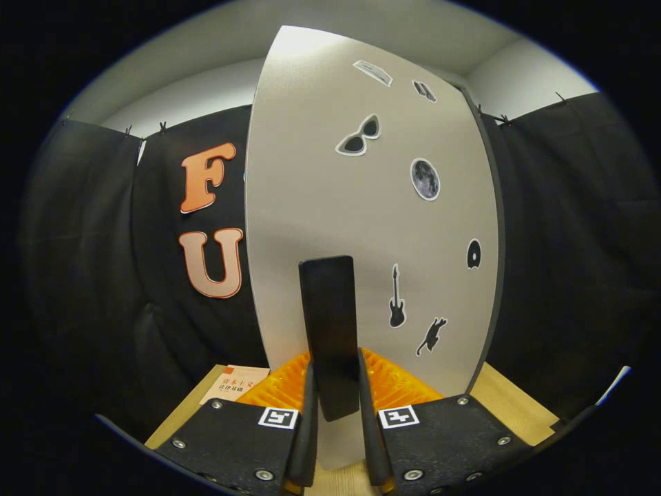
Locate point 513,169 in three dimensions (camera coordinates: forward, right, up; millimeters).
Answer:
(815, 942, 484)

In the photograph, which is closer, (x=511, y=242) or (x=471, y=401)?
(x=471, y=401)

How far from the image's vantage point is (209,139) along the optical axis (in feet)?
2.37

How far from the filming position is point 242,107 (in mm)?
727

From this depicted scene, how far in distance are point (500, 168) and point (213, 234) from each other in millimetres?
1330

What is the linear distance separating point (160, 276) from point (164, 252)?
0.397 ft

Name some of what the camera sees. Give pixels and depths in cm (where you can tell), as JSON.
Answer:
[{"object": "thin book", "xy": [235, 384], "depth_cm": 53.8}, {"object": "flat black handle", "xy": [328, 324]}, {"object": "shoe cabinet door", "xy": [366, 227]}]

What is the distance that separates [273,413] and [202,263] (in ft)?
2.71

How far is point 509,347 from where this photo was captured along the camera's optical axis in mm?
792

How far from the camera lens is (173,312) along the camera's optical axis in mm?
758

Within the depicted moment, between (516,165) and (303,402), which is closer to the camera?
(303,402)

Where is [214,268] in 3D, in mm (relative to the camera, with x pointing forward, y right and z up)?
(752, -428, -82)

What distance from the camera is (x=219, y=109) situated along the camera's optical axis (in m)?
0.73

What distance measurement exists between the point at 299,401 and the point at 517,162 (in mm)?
1375

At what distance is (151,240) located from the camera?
73.2 centimetres

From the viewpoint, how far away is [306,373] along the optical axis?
0.360 ft

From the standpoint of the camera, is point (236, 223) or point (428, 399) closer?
point (428, 399)

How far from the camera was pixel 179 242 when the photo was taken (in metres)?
0.74
